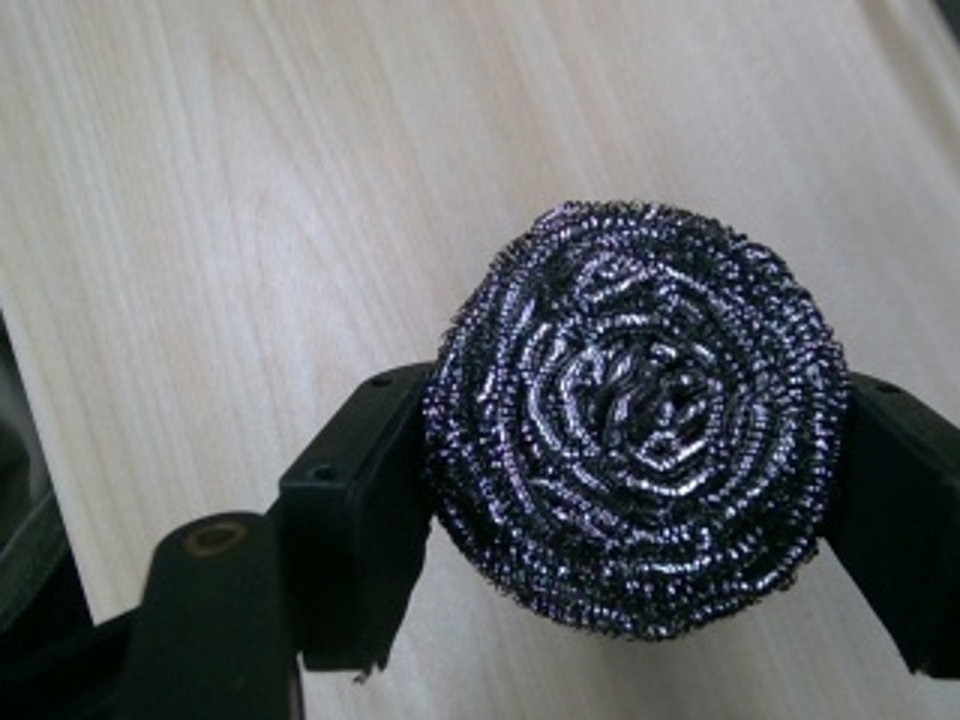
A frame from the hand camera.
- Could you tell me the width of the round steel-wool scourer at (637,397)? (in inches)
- ~2.0 inches
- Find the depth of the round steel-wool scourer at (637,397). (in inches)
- ~2.9 inches
